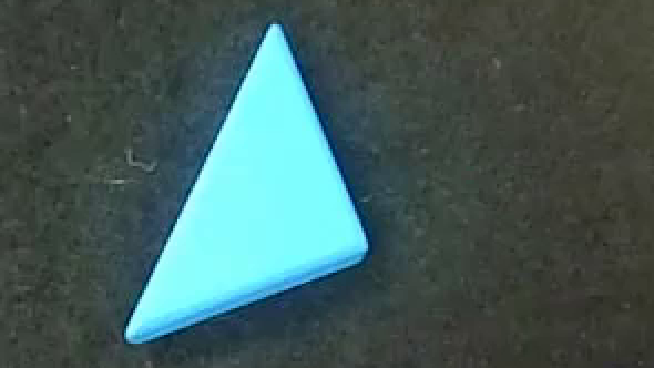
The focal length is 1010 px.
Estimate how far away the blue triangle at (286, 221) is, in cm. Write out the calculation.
Actual size: about 2.4 cm
Edge pixels: (196, 179), (362, 258)
Apparent size = sqrt((362 - 196)^2 + (258 - 179)^2) = 184 px
Distance from the camera = focal length * actual size / apparent size = 1010 * 2.4 / 184 = 13.2 cm
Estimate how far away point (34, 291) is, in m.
0.14
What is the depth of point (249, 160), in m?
0.13
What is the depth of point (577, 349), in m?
0.13
